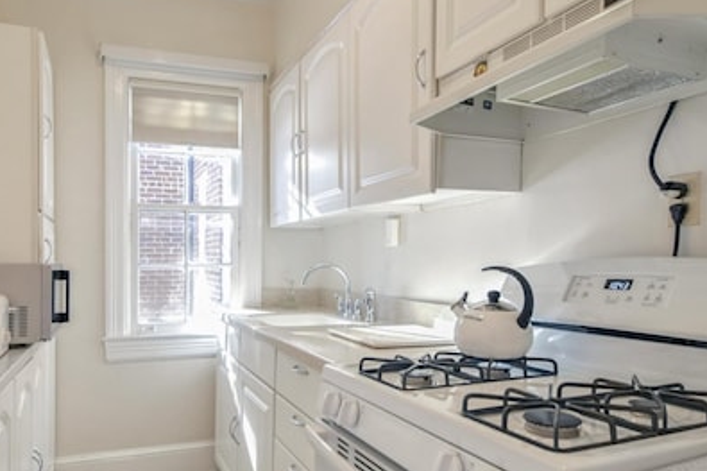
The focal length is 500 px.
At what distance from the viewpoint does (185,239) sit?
284 centimetres

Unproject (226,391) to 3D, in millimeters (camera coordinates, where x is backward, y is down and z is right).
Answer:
(-2445, 780, -643)

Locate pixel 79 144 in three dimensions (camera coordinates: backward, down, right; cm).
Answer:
(-256, -49, -147)

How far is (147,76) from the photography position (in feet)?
8.91

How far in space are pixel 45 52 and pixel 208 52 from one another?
0.92 meters

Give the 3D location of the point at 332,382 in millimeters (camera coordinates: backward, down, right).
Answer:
(-1196, 351, -56)

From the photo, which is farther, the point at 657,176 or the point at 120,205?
the point at 120,205

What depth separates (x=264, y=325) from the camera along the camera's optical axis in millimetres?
2080

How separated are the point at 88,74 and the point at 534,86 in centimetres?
236

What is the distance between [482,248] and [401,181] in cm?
37

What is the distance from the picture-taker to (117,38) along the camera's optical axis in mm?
2671

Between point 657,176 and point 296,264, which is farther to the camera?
point 296,264

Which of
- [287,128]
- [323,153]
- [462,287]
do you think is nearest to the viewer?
[462,287]

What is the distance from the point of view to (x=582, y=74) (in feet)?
3.70

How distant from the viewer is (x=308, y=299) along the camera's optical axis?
2.98 metres

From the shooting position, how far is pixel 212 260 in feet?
9.53

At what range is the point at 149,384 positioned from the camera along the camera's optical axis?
8.73 feet

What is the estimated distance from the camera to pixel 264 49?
3044 millimetres

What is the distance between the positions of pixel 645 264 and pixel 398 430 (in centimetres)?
66

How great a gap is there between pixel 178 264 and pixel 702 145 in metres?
2.43

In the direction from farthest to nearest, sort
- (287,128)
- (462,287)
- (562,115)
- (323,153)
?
(287,128)
(323,153)
(462,287)
(562,115)

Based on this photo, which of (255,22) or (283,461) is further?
(255,22)

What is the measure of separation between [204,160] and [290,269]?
2.70 feet
